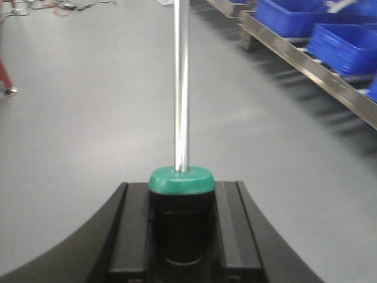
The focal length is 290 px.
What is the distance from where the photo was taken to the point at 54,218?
4.190ft

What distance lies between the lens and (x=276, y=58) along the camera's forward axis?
237.0 centimetres

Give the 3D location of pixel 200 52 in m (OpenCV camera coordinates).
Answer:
(0.157, -0.621, 2.381)

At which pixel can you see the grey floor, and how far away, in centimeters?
(77, 118), 174.5 centimeters

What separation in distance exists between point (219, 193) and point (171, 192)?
18 mm

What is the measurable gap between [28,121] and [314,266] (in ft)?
5.349

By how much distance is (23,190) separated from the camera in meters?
1.370

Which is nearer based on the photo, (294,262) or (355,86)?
(294,262)

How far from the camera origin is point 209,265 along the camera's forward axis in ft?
0.337

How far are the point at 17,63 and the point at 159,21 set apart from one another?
4.283 ft

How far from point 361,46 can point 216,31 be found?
122.8 centimetres

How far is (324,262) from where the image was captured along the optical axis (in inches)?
47.55

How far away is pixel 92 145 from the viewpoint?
1.591 m

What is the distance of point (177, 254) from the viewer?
0.108 m

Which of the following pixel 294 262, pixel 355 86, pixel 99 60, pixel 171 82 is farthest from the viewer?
pixel 99 60

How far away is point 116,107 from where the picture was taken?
6.003 feet

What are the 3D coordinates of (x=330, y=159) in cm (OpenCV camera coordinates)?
(82.3, 17.0, 161.5)

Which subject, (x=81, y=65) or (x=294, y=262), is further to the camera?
(x=81, y=65)
